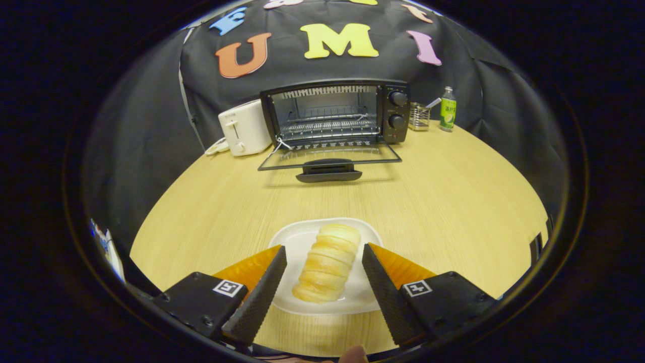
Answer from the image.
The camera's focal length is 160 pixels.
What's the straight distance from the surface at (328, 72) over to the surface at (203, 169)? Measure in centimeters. Approx. 65.1 centimeters
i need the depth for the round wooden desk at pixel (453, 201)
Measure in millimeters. Approx. 207 millimeters
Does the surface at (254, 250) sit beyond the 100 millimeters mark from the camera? Yes
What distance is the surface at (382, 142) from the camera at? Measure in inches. Approx. 13.2 inches
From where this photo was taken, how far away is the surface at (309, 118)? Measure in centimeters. Approx. 50.2 centimeters
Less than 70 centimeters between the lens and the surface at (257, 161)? Yes
